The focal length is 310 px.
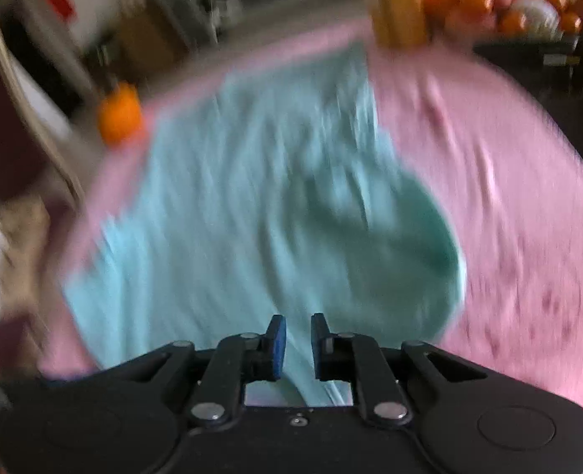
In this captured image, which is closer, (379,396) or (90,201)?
(379,396)

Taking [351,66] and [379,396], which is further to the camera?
[351,66]

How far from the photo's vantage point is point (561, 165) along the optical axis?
210mm

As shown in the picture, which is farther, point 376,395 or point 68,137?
point 68,137

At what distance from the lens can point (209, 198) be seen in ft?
1.12

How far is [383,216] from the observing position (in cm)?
24.5

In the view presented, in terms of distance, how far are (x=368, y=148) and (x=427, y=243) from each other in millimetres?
117

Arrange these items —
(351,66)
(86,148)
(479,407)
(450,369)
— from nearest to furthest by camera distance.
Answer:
(479,407)
(450,369)
(351,66)
(86,148)

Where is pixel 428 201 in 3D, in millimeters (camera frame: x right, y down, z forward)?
(110, -29, 231)

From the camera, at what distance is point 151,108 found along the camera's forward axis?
58.2 centimetres

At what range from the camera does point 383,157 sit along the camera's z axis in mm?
273

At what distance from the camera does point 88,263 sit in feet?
1.27

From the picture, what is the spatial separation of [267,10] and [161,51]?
810 mm

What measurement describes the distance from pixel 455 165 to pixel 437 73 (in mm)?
171

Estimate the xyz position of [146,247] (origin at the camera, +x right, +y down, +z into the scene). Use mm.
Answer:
(-172, 11, 340)

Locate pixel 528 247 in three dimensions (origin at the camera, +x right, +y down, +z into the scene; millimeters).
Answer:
(185, 7, 191)

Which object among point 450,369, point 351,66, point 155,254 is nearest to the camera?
point 450,369

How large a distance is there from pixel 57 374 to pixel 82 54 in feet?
8.14

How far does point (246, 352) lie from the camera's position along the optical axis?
0.09m

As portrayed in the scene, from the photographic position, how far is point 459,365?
7.0 cm

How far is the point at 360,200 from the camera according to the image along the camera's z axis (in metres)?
0.26

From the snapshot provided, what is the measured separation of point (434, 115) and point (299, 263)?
0.717 feet

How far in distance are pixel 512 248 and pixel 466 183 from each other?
7.4 centimetres
